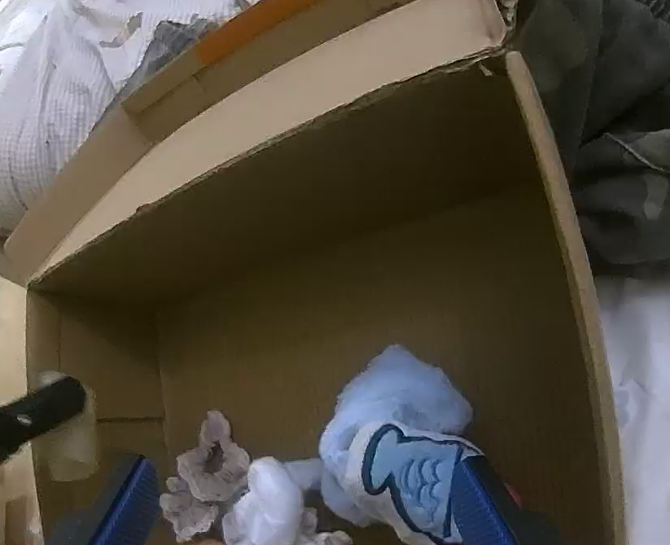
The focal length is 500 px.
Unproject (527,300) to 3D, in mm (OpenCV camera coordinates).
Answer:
(88, 11, 215)

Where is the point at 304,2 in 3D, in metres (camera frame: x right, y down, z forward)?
(-0.017, -0.181, 0.298)

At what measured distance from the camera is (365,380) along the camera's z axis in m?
0.197

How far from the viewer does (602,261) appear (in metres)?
0.218

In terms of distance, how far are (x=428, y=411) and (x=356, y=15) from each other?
248mm

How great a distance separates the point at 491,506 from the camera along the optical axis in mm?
90

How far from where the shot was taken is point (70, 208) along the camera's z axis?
0.309m

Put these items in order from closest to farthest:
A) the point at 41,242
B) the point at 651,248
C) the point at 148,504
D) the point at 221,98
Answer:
the point at 148,504, the point at 651,248, the point at 41,242, the point at 221,98

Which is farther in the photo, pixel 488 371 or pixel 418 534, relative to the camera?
pixel 488 371

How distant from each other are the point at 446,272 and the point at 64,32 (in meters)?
0.639

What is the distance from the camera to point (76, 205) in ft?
1.028

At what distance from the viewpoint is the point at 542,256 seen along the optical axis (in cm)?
21.5

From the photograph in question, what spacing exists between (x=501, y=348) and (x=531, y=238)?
53 millimetres

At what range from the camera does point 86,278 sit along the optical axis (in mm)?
263

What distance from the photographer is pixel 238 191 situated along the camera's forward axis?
0.201 meters

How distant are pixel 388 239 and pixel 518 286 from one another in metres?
0.073

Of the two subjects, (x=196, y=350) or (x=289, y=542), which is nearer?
(x=289, y=542)

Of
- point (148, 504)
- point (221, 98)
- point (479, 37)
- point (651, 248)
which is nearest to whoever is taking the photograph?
point (148, 504)

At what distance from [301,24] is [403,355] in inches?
9.09

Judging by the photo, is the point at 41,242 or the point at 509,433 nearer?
the point at 509,433

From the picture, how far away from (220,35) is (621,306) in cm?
30.7

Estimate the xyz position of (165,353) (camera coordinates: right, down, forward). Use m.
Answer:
(-0.119, 0.056, 0.333)

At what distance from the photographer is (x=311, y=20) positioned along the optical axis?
0.998ft
